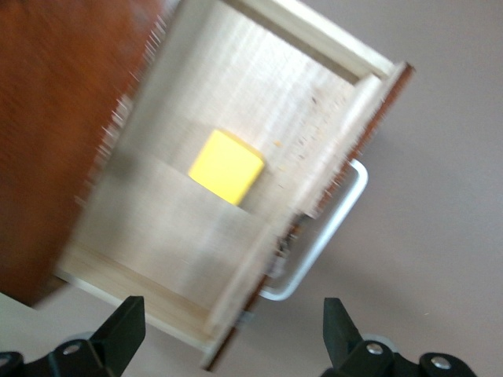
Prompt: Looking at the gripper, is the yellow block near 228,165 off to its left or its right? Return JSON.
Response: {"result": "left"}

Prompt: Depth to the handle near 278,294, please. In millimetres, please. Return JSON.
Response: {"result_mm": 319}

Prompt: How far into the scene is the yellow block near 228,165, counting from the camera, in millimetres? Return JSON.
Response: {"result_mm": 269}

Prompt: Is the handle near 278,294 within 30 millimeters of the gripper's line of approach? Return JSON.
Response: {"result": false}

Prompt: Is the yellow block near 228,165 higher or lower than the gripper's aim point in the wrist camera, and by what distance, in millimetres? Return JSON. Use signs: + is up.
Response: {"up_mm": 76}

